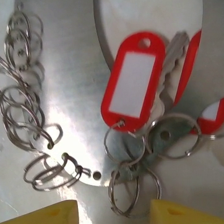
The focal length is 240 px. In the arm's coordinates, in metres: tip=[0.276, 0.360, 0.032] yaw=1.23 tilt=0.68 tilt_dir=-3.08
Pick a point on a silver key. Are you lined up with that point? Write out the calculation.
Silver key: pixel (174, 52)
Going straight down, the gripper lands at: (127, 202)
Error right in the image ≈ 0.025 m
Error up in the image ≈ 0.068 m
Image right, in the arm's axes = (cos(yaw), sin(yaw)) = (cos(1.23), sin(1.23)) = (0.334, 0.942)
Image up, in the arm's axes = (-sin(yaw), cos(yaw)) = (-0.942, 0.334)
Move = error right × image right + error up × image up = 0.025 × (0.334, 0.942) + 0.068 × (-0.942, 0.334) = (-0.056, 0.046) m
Target = tip + move = (0.276, 0.360) + (-0.056, 0.046) = (0.220, 0.406) m
Distance to move = √((-0.056)² + 0.046²) = 0.072 m
Lined up (within 0.02 m)? 0.072 ≥ 0.02, so no
